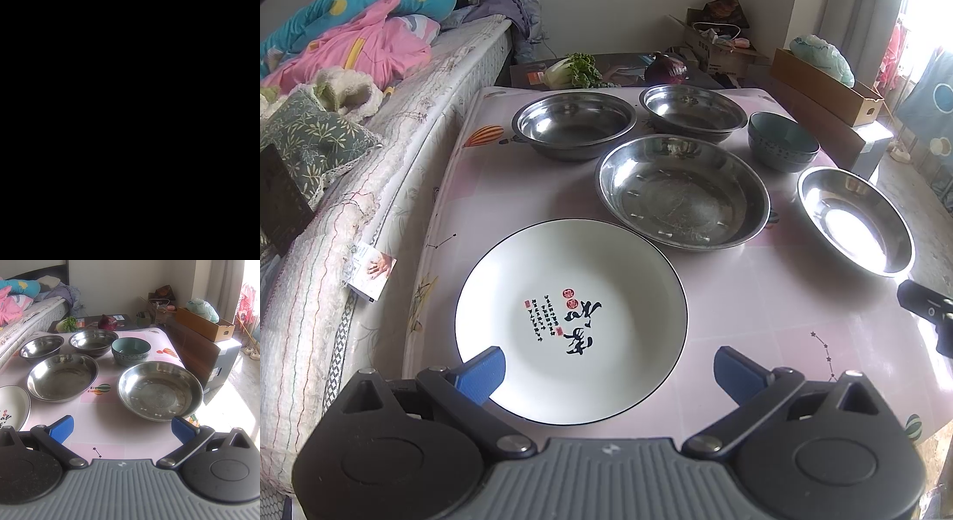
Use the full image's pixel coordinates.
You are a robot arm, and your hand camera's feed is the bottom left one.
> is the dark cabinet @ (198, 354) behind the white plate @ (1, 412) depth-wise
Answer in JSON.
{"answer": true}
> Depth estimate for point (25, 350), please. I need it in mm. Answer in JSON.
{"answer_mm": 438}
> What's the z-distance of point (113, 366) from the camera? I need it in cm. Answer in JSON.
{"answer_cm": 44.7}
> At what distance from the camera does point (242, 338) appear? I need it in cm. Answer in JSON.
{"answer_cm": 186.3}
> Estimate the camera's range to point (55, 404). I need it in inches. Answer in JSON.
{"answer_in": 12.9}
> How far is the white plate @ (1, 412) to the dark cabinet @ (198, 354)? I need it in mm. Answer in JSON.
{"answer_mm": 1112}
